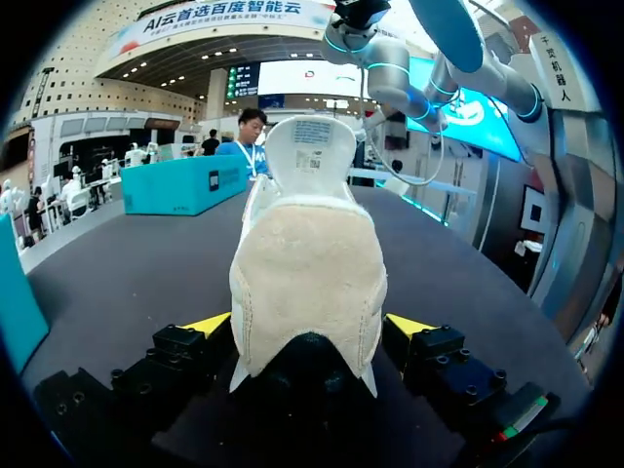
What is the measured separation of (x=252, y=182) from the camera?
3.051 feet

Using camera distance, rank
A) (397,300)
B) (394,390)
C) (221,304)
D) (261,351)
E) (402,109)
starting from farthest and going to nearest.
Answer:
(402,109) → (397,300) → (221,304) → (394,390) → (261,351)

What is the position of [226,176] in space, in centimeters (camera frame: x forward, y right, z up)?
(57.6, -25.4, 18.9)

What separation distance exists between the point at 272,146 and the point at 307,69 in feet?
22.74

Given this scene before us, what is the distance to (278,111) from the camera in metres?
5.66

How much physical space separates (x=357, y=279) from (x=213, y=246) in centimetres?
28.8

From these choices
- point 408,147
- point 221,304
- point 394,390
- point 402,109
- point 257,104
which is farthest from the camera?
point 257,104

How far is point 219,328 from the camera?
3.24 inches

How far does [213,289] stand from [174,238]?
186 mm

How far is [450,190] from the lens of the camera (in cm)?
199.4

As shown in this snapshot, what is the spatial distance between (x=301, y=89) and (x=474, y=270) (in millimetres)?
6752

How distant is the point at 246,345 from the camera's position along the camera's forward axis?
0.06m

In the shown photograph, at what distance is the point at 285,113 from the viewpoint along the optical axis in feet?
18.67

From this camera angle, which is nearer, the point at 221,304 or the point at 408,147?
the point at 221,304

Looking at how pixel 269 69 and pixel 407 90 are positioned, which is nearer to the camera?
pixel 407 90

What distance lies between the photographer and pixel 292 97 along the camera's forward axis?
17.662 ft

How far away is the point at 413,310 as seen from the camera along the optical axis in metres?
0.19

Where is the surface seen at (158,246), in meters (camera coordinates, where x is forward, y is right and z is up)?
(0.281, -0.256, -0.012)

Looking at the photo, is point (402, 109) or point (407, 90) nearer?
point (407, 90)

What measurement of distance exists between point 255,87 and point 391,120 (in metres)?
4.42

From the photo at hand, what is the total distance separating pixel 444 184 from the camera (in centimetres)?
204.6

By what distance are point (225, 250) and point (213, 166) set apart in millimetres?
314

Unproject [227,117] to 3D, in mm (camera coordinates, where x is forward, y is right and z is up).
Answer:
(5809, -2826, 4176)
